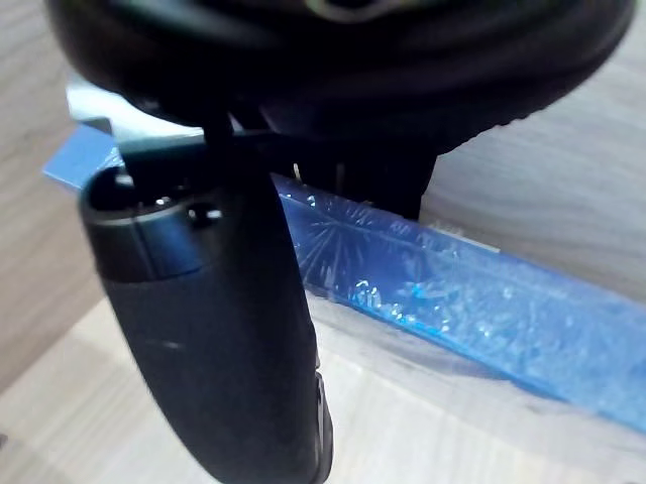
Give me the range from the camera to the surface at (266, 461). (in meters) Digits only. 0.066
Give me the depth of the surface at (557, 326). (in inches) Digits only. 2.8
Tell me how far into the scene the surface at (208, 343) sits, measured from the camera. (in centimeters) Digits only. 5.1
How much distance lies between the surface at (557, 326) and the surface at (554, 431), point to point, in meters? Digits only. 0.077
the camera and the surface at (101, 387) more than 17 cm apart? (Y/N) Y
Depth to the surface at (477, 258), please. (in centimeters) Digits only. 8.5
